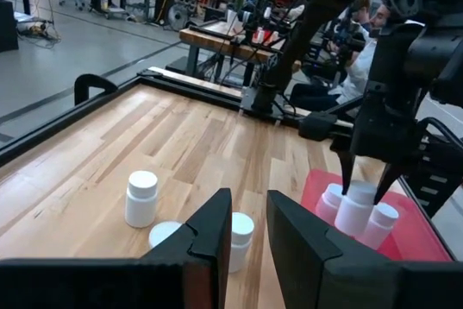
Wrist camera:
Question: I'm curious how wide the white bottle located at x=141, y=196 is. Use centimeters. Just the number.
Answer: 3.9

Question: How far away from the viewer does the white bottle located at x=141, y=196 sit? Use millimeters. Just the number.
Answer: 350

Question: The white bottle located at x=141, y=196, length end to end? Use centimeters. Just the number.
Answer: 7.8

